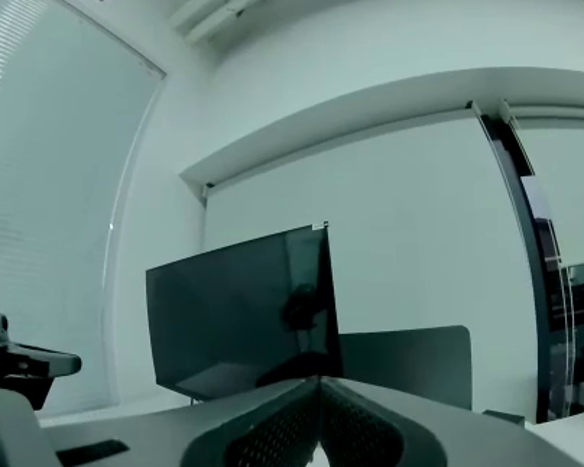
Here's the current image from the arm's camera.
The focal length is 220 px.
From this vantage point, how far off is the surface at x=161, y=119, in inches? The surface at x=161, y=119 sits about 41.4 in away.
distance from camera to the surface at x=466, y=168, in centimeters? Roughly 57.5 cm.
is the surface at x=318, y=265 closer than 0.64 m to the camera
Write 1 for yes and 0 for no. 1
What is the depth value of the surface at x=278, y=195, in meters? I'd say 0.915 m.
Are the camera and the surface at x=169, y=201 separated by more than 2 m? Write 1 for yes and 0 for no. 0
